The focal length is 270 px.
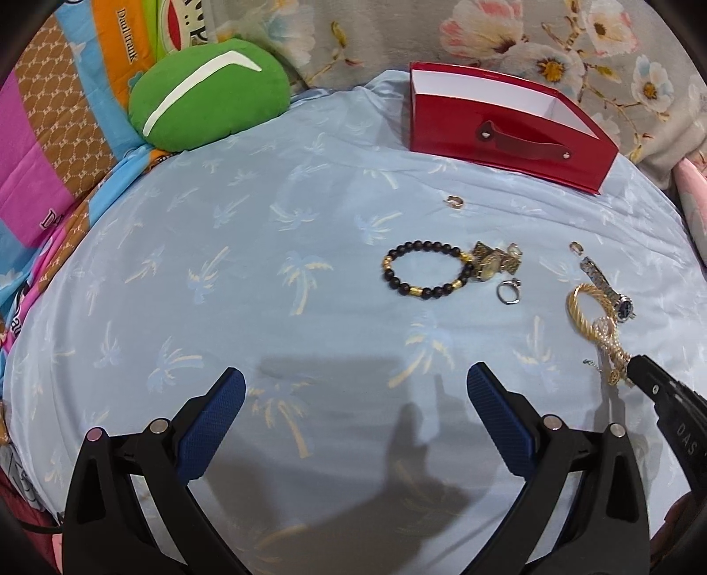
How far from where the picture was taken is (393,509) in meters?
0.104

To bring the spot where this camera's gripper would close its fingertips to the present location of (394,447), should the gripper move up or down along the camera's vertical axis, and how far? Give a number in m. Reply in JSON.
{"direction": "down", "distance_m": 0.051}

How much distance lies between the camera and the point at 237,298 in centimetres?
19.0

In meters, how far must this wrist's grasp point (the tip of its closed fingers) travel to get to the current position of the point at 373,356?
0.033

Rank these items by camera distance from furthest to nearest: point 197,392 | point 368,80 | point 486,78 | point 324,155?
point 368,80 → point 486,78 → point 324,155 → point 197,392

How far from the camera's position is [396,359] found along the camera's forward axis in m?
0.158

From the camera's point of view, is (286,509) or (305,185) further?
(305,185)

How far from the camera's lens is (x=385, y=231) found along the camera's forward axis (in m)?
0.230

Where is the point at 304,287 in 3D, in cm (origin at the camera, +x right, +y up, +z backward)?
(-3.5, 0.0, -19.4)

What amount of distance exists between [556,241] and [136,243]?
0.463m

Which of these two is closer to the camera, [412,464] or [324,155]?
[412,464]

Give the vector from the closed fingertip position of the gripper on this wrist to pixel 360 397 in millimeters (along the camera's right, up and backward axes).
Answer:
(4, -28, -14)

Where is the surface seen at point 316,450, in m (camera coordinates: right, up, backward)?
(-0.020, -0.087, -0.126)

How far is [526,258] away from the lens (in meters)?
0.207

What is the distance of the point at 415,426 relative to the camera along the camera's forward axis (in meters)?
0.132

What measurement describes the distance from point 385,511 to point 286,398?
3.35 inches

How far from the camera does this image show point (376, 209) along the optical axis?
0.250 m

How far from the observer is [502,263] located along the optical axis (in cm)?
19.3

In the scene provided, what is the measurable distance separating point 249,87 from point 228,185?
0.301 metres

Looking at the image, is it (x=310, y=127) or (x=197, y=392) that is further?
(x=310, y=127)

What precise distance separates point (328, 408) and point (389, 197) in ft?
0.675

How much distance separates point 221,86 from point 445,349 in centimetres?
57.5

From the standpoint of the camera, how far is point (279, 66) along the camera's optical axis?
1.475ft

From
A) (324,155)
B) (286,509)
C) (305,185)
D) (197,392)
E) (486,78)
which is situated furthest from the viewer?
(486,78)

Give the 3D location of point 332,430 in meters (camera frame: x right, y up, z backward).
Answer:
(-0.012, -0.078, -0.133)

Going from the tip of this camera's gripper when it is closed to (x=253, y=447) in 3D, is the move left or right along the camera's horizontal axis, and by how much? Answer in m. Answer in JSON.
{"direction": "left", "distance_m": 0.056}

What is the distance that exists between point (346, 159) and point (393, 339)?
0.244 m
